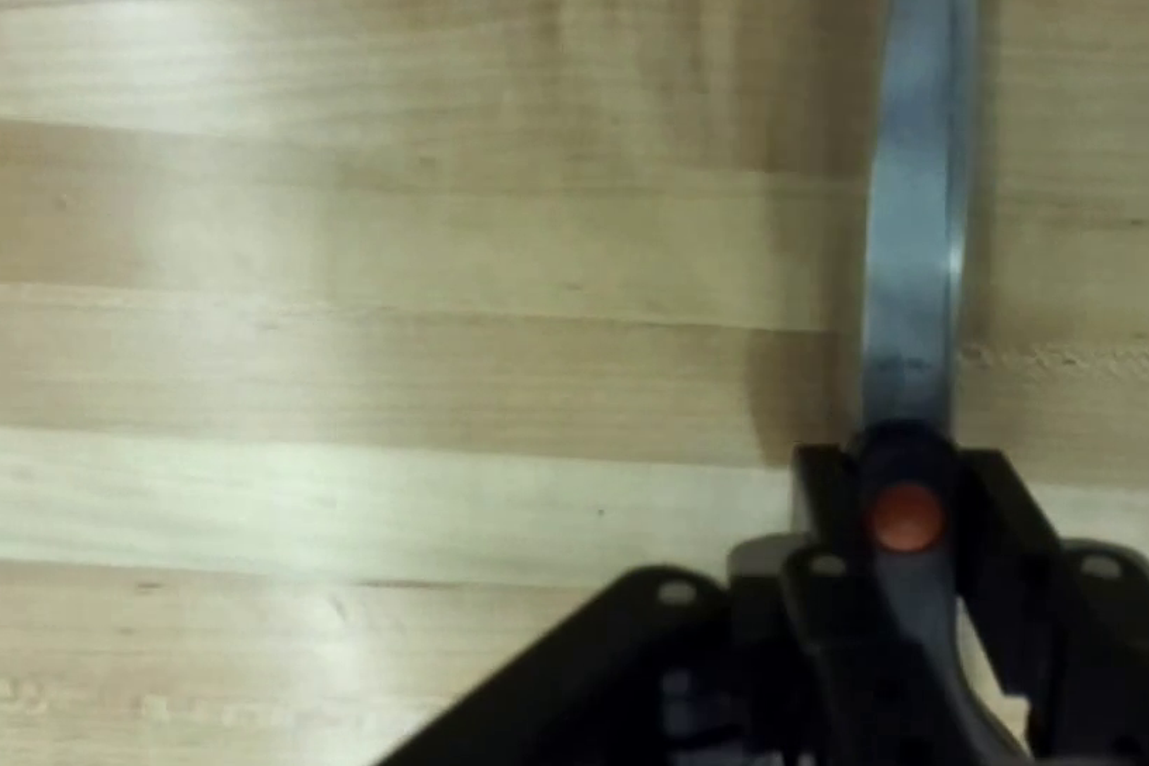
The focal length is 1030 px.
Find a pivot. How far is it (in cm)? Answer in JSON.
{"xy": [906, 517], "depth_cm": 15.5}
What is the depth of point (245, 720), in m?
0.20
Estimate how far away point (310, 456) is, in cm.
18.3
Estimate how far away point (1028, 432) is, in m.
0.18
